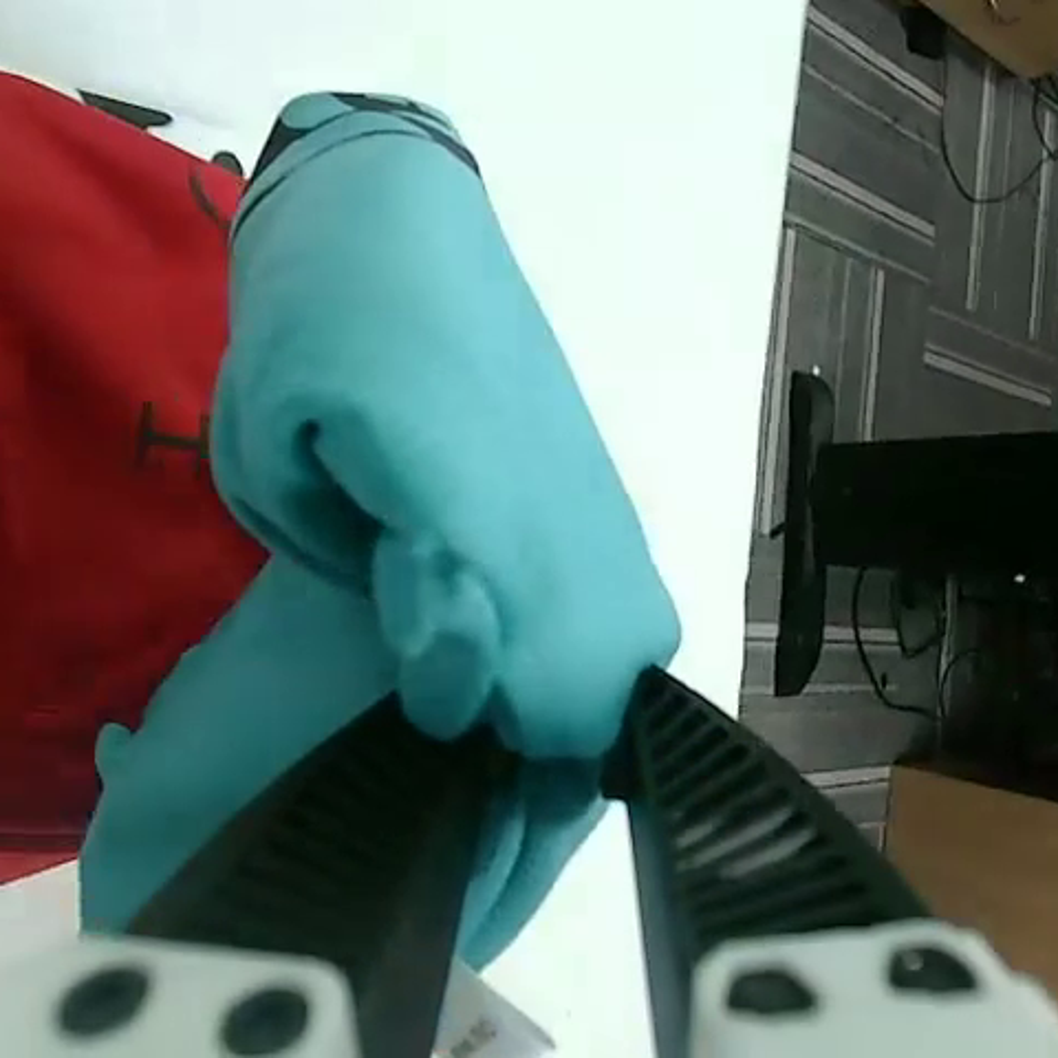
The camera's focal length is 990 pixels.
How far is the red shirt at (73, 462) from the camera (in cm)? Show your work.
True size ≈ 16.6 cm
Edge pixels: (73, 100), (73, 856)
Size in pixels = 856 − 100 = 756 px
Depth = focal length × true size ÷ size in pixels = 990 × 16.6 ÷ 756 = 21.7 cm
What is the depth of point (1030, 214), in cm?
185.9
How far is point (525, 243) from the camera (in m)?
0.342
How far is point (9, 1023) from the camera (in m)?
0.069
